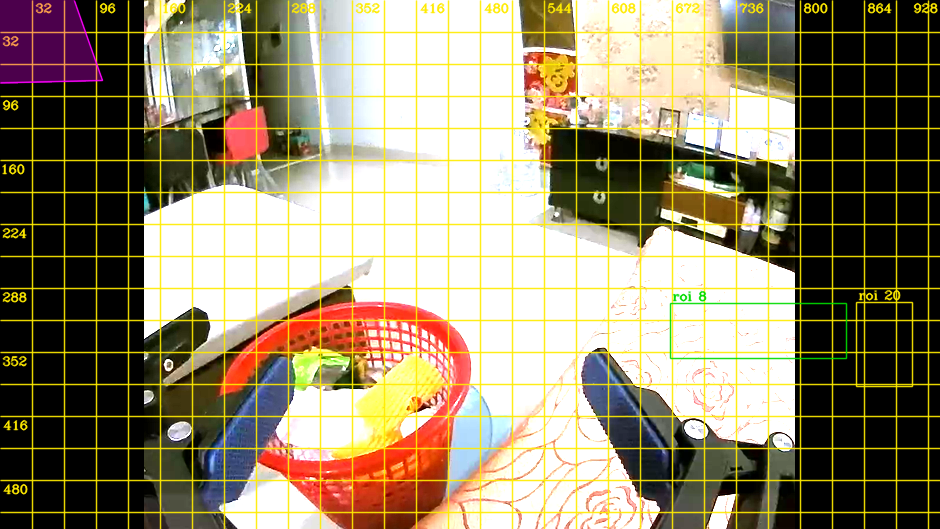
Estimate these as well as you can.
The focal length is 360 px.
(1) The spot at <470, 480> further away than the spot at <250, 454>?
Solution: yes
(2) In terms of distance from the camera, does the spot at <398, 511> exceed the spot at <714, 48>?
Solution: no
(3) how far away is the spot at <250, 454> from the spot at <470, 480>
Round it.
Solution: about 22 centimeters
